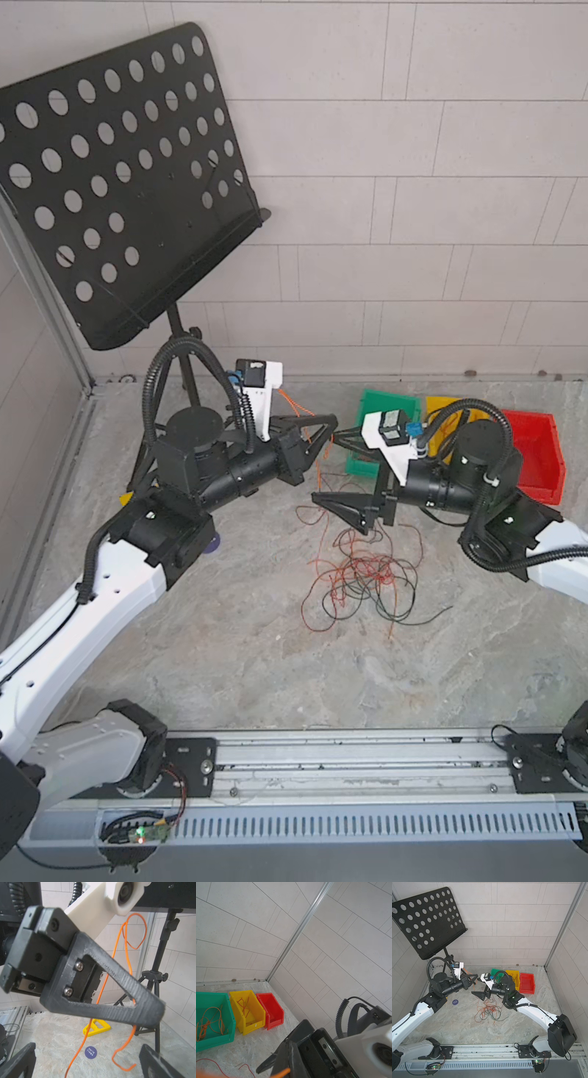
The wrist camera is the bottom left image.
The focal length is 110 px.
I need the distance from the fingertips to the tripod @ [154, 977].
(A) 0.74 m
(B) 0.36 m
B
